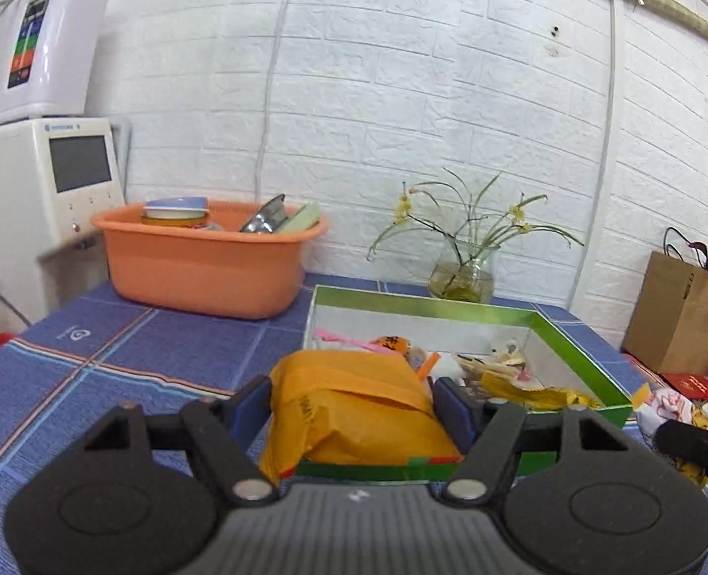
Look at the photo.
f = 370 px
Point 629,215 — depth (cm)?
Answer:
62.4 cm
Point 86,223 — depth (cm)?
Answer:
49.8 cm
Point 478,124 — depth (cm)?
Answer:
58.9 cm
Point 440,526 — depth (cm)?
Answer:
4.8 cm
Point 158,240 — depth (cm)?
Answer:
38.7 cm
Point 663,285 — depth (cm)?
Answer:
59.9 cm
